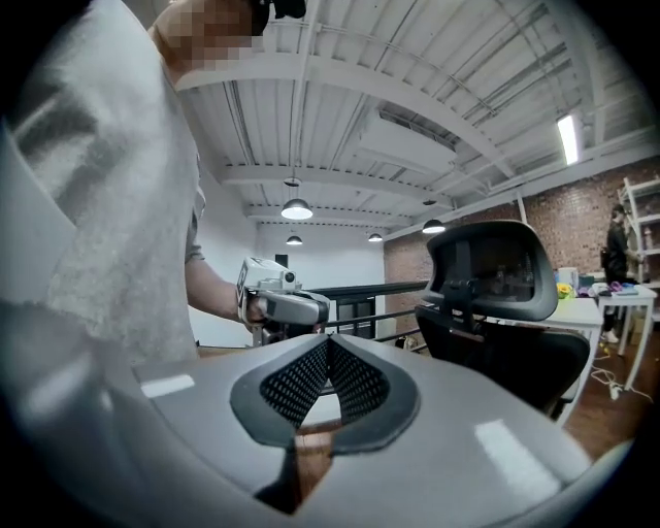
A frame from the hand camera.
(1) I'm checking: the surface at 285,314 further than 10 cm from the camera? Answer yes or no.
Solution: yes
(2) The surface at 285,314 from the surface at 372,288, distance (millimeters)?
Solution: 943 mm
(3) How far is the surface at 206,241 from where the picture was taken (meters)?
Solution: 2.100 m
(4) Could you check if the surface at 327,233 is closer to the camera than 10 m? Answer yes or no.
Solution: yes
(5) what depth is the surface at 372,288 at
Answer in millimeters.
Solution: 1045 mm
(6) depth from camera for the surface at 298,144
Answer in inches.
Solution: 78.9 in
